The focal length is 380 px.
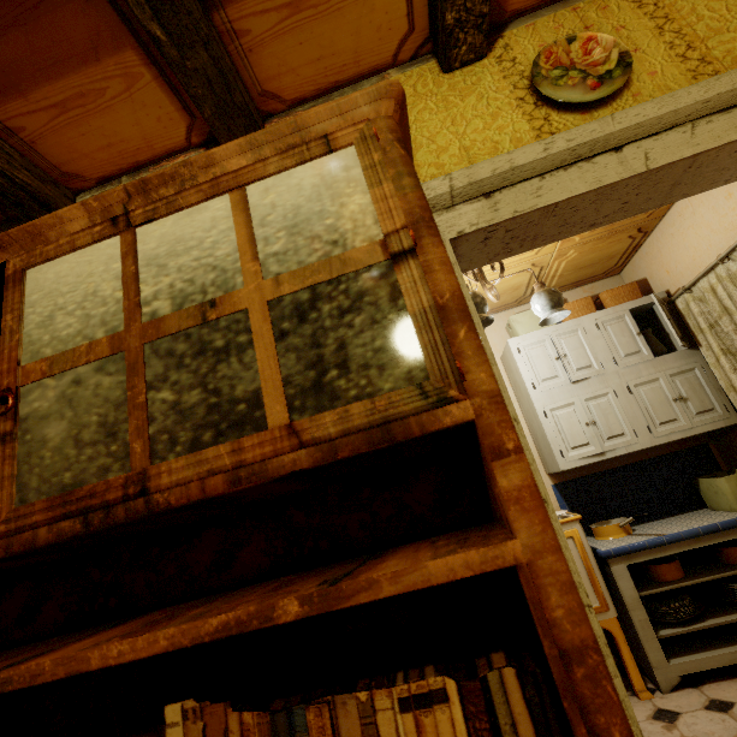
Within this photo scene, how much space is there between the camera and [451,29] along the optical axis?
49.7 inches

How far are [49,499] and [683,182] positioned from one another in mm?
1794

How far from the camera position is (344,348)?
65cm

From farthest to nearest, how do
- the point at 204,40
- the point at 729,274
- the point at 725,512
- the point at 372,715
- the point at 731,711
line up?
1. the point at 725,512
2. the point at 729,274
3. the point at 731,711
4. the point at 204,40
5. the point at 372,715

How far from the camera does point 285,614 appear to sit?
54 centimetres

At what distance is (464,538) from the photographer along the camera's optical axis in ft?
2.18

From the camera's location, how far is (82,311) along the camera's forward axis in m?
0.79

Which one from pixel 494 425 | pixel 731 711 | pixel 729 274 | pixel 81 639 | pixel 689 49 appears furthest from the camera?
pixel 729 274

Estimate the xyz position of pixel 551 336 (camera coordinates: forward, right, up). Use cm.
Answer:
(314, 150, 27)

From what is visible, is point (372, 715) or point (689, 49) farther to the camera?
point (689, 49)

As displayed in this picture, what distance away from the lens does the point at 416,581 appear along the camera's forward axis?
1.71 ft

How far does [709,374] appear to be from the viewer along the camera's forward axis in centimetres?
284

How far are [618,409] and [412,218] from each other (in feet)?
9.56

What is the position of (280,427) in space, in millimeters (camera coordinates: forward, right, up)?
(622, -142, -95)

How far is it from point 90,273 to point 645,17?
6.07ft

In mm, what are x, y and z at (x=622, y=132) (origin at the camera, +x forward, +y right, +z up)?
(1103, 728, 676)

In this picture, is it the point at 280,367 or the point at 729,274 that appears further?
the point at 729,274

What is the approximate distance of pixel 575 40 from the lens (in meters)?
1.28

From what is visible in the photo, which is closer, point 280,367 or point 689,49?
point 280,367

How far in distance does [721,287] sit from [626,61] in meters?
1.99

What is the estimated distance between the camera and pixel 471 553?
0.52 m

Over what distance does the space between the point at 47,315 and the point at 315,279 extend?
0.59m

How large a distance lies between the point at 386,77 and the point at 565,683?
5.82 feet
